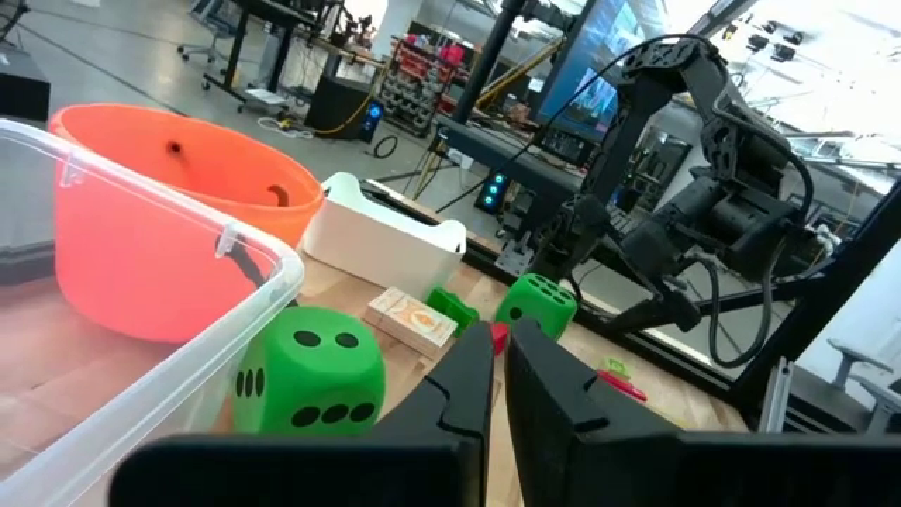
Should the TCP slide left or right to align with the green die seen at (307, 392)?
Left.
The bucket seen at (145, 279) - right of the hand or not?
No.
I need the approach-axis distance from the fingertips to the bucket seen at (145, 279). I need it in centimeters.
16.4cm.
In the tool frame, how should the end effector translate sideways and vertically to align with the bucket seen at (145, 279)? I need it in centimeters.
20.4cm left and 5.4cm down.
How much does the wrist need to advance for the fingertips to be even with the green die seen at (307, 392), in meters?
0.127m.
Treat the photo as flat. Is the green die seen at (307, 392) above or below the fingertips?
Below.
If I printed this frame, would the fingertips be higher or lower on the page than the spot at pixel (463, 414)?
Higher.
